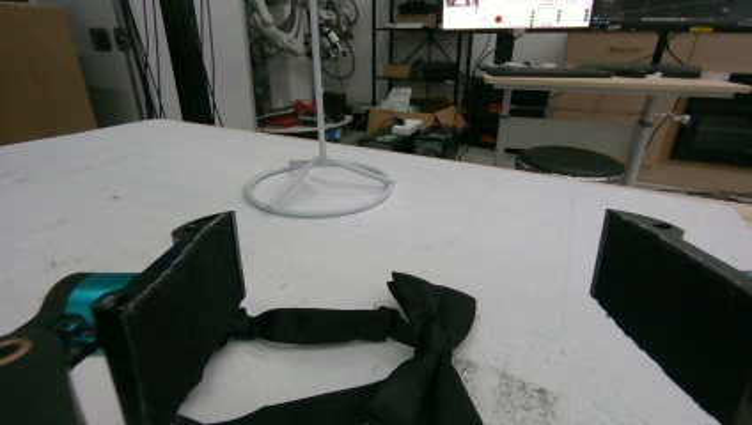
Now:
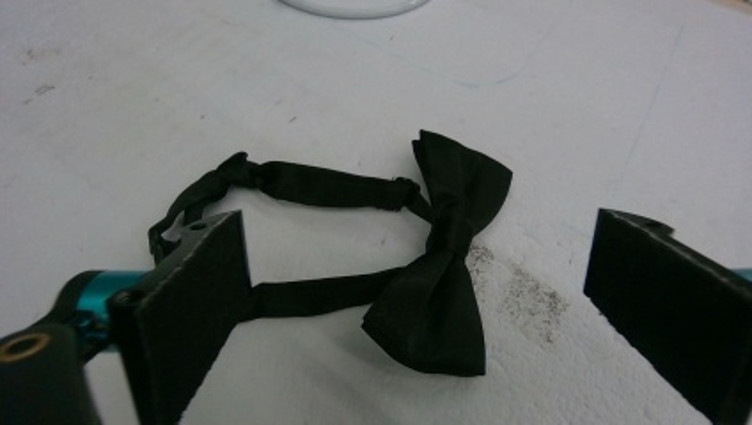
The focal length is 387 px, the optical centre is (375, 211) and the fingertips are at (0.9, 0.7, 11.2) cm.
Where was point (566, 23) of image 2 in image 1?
[489, 203]
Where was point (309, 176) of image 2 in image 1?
[302, 316]
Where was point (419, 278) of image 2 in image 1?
[412, 376]
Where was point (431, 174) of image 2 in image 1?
[407, 303]
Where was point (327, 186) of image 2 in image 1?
[318, 324]
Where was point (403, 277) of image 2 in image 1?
[397, 375]
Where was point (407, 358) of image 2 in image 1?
out of view
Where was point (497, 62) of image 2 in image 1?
[444, 231]
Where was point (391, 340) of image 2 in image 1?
out of view
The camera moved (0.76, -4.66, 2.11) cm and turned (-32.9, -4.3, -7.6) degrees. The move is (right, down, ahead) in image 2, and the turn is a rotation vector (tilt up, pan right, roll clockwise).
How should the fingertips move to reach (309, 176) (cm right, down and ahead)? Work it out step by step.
In image 1: (302, 316)
Lens distortion: small
Corrected for the turn = (302, 316) rotated by (32.9, 4.3, 7.6) degrees = (333, 79)
Parallax in y = 79 - 176 = -97 px
Pixels from centre = 79 - 211 = -132 px
Depth = (focal length * move down - pixels from centre * move ahead) / parallax = (387 * (-4.66) - (-132) * 2.11) / (-97) = (-1803.42 - (-278.52)) / (-97) = -1524.9 / (-97) = 15.7 cm
Right of the camera = (x - centre x) * depth / focal length = (309 - 375) * 15.7 / 387 = -2.7 cm
Down from the camera = (y - centre y) * depth / focal length = (176 - 211) * 15.7 / 387 = -1.4 cm
From the fingertips = (right, down, depth) - fingertips = (-2.7, -1.4, 15.7) - (0.9, 0.7, 11.2) = (-3.6, -2.1, 4.5) cm
Between the fingers? no
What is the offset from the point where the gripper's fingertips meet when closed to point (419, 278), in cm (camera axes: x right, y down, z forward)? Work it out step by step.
In image 1: (412, 376)
Lens distortion: small
Corrected for the turn = (412, 376) rotated by (32.9, 4.3, 7.6) degrees = (432, 150)
Parallax in y = 150 - 278 = -128 px
Pixels from centre = 150 - 211 = -61 px
Depth = (focal length * move down - pixels from centre * move ahead) / parallax = (387 * (-4.66) - (-61) * 2.11) / (-128) = (-1803.42 - (-128.71)) / (-128) = -1674.71 / (-128) = 13.1 cm
Right of the camera = (x - centre x) * depth / focal length = (419 - 375) * 13.1 / 387 = 1.5 cm
Down from the camera = (y - centre y) * depth / focal length = (278 - 211) * 13.1 / 387 = 2.3 cm
From the fingertips = (right, down, depth) - fingertips = (1.5, 2.3, 13.1) - (0.9, 0.7, 11.2) = (0.6, 1.6, 1.9) cm
Between the fingers? no
